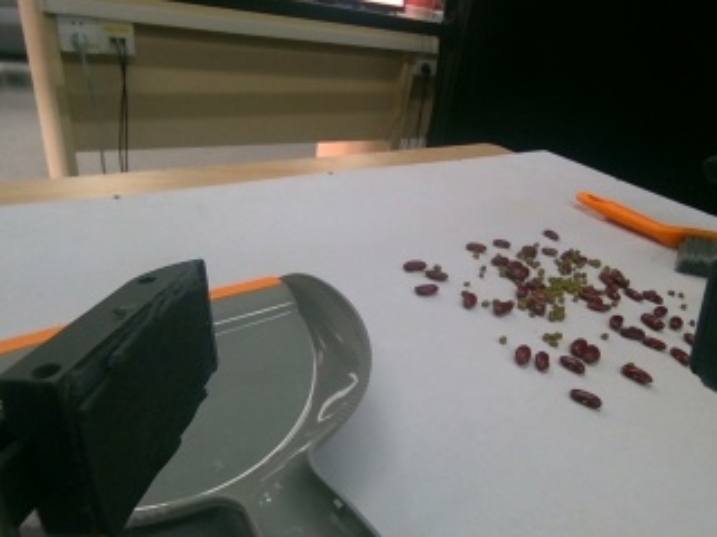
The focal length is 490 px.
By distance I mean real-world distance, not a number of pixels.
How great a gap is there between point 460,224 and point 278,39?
1.392 metres

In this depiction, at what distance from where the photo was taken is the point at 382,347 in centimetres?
26.8

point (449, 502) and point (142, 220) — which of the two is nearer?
point (449, 502)

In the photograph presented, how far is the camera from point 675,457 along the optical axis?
21.9cm

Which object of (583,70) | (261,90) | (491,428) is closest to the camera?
(491,428)

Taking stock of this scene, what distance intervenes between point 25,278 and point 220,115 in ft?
4.706

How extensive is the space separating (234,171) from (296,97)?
128.8 centimetres

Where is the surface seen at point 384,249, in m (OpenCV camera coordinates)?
(0.021, -0.015, 0.373)

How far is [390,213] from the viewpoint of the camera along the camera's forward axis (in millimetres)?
437

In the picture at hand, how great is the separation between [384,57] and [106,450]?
1.944 m

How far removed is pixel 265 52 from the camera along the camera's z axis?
5.201ft

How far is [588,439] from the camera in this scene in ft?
0.735

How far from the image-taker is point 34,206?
36.2 cm

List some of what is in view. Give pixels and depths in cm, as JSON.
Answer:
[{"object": "dustpan", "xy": [263, 379], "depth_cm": 23.5}]

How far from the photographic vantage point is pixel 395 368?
25.4 centimetres

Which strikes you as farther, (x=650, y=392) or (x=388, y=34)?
(x=388, y=34)

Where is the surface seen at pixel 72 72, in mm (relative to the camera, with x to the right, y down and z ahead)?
(-747, -516, 1341)

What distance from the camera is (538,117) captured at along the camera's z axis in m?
1.240
